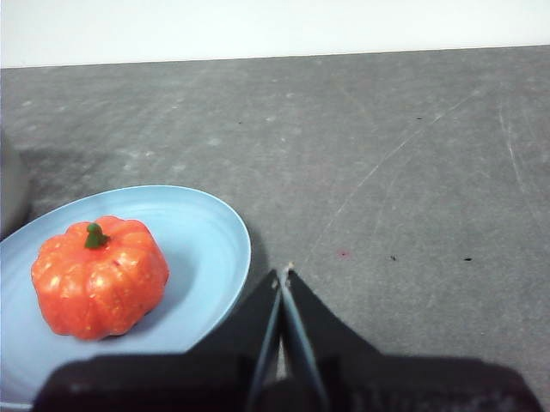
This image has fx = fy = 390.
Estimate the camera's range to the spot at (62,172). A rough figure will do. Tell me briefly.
I'd say 430 millimetres.
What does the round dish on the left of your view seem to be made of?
It looks like smooth, matte plastic, though I can't be certain from the photo alone.
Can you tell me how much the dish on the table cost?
No, I can't tell its price from what my camera shows.
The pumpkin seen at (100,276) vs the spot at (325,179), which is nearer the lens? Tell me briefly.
The pumpkin seen at (100,276) is the nearer one.
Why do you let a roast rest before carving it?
Resting lets the juices settle back through the meat, so less runs out when it is cut.
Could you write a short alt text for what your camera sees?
A small orange-red pumpkin with a green stem sits on a light blue plate on a scuffed grey surface, with a dark gripper in the foreground.
